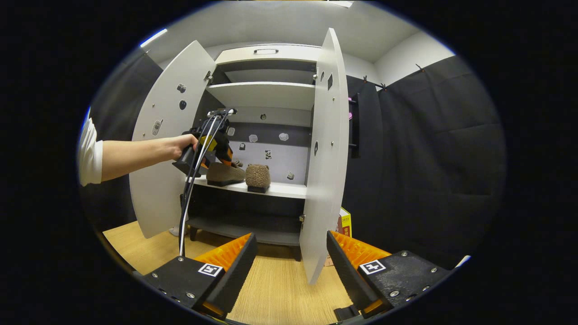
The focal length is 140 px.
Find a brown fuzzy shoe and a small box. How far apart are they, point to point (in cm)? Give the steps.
Brown fuzzy shoe: at (258, 181), depth: about 40.0 cm
Small box: at (344, 219), depth: about 43.4 cm
Offset across the image: about 31.7 cm
Depth offset = 43.4 - 40.0 = 3.4 cm
Distance = sqrt(offset across the image^2 + depth offset^2) = sqrt(31.7^2 + 3.4^2) = 31.9 cm
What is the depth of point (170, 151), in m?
0.225
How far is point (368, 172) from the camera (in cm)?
88.6
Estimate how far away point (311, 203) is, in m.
0.336
